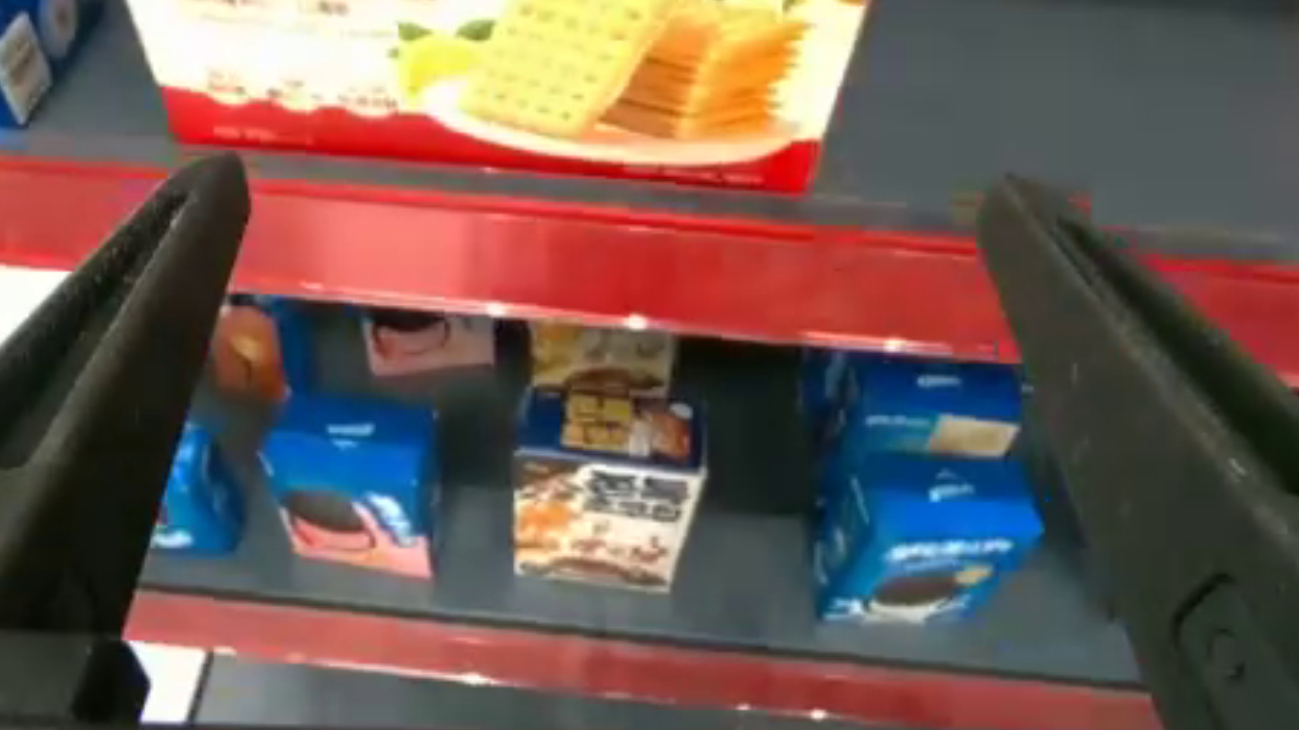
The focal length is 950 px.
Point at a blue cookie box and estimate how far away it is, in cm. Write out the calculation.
Location: (200, 509)
Endpoints: (193, 551), (218, 444)
Apparent size = √((218 − 193)² + (551 − 444)²) = 110 px
True size ≈ 7.4 cm
Distance from the camera = focal length × true size ÷ apparent size = 950 × 7.4 ÷ 110 = 63.9 cm
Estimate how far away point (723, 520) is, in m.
0.664
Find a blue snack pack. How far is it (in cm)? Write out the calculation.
Location: (930, 526)
Endpoints: (818, 538), (1037, 538)
Apparent size = 1037 − 818 = 219 px
True size ≈ 12.9 cm
Distance from the camera = focal length × true size ÷ apparent size = 950 × 12.9 ÷ 219 = 56.0 cm
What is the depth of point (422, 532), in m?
0.592
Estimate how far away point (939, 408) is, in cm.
57.4
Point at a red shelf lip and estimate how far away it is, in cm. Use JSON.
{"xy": [394, 246], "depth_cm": 30.9}
